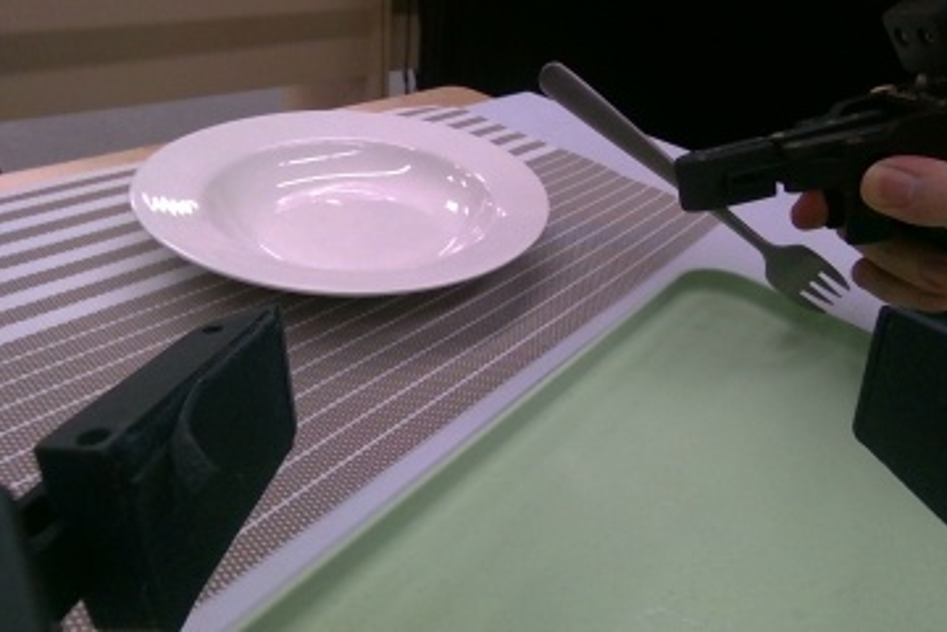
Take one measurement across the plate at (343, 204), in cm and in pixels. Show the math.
Real size ≈ 20.3 cm
Opposite edges: (132, 202), (545, 202)
Apparent size = 545 - 132 = 413 px
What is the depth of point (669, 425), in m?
0.24
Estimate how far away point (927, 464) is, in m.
0.08
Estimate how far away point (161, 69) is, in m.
1.35
